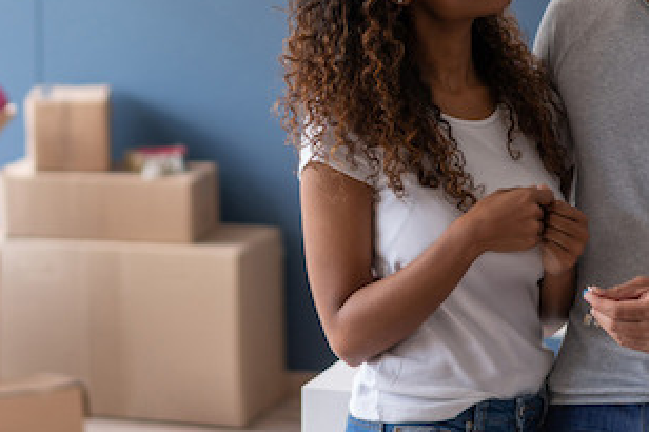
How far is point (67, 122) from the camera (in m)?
4.32
